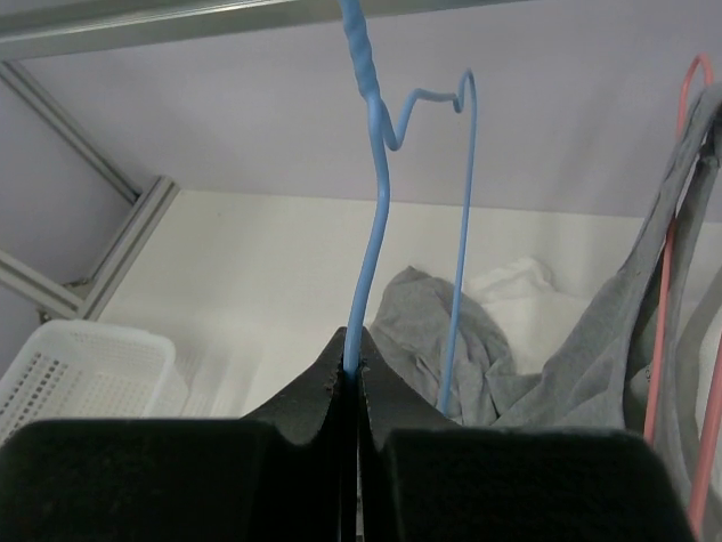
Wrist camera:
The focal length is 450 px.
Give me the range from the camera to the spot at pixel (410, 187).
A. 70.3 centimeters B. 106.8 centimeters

A

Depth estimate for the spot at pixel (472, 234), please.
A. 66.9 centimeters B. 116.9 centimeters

A

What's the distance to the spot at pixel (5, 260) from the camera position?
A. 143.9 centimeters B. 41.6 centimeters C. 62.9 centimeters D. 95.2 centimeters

C

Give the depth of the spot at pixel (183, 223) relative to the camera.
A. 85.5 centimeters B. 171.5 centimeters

A

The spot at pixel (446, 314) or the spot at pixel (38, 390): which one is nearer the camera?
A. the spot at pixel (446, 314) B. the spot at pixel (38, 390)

A

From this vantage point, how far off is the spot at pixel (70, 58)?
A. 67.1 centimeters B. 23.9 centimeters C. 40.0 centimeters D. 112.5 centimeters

A

